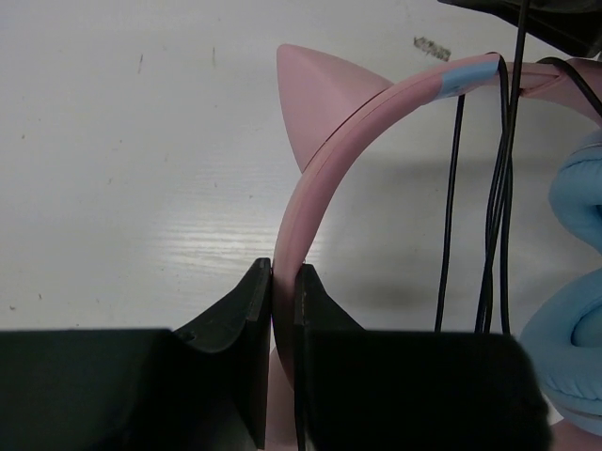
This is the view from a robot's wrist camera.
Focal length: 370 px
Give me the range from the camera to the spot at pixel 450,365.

Roughly 0.032m.

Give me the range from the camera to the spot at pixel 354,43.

Roughly 0.292m.

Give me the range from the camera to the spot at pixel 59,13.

Roughly 0.325m.

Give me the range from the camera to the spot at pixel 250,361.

Roughly 0.086m.

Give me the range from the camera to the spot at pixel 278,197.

Roughly 0.286m.

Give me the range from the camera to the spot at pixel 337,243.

Roughly 0.277m.

